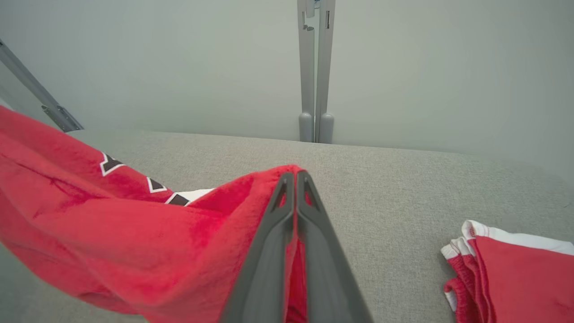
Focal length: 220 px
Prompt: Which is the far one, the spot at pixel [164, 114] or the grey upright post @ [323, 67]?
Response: the spot at pixel [164, 114]

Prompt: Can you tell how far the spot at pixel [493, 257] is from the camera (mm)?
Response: around 202 millimetres

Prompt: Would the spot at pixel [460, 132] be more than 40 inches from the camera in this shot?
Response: no

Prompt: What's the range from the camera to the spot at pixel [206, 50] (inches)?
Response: around 22.6 inches

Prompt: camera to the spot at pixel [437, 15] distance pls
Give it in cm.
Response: around 43.5 centimetres

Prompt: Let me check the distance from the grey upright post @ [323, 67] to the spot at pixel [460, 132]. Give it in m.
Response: around 0.434 metres

